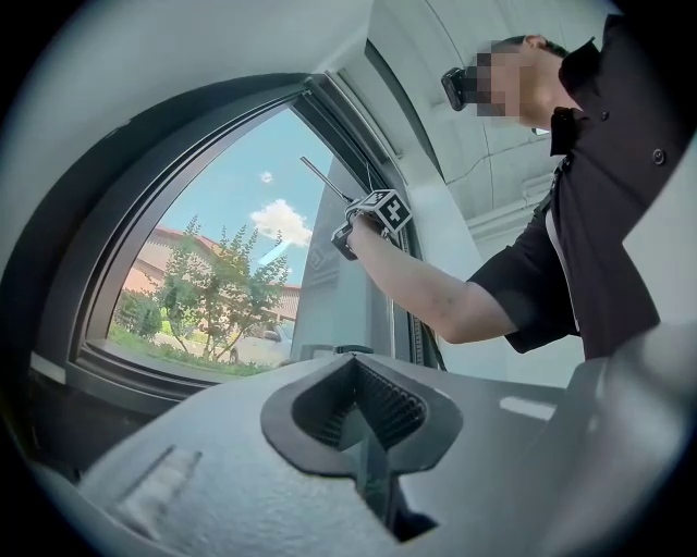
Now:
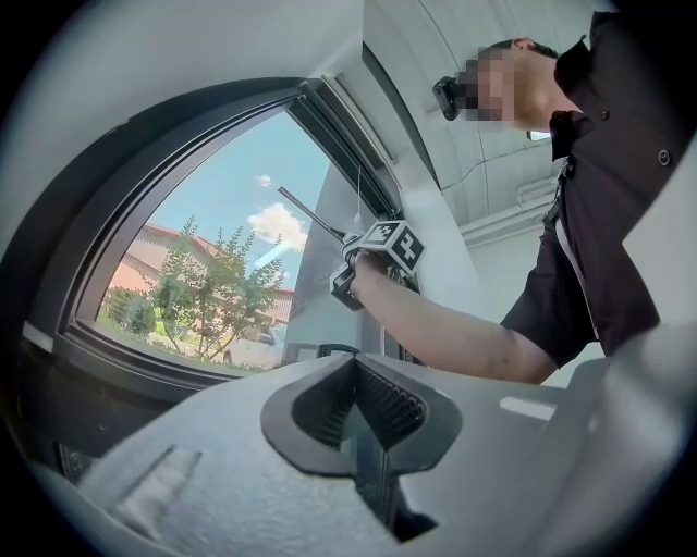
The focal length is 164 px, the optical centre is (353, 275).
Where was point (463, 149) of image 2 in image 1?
[468, 143]
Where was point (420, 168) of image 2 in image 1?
[426, 162]
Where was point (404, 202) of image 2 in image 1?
[410, 198]
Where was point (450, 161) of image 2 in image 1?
[455, 155]
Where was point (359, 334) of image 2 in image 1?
[369, 334]
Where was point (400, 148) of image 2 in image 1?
[404, 143]
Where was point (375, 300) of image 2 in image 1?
moved
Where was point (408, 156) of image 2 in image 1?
[413, 150]
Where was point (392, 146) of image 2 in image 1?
[397, 141]
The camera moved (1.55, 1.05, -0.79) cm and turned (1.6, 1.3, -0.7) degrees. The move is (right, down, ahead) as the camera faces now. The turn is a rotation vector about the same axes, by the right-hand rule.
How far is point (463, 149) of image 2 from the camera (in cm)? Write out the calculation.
In image 1: (468, 143)
Lens distortion: too large to triangulate
Depth by eye: about 124.3 cm
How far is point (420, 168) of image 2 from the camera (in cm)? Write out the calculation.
In image 1: (426, 162)
Lens distortion: too large to triangulate
Depth by eye: about 95.8 cm
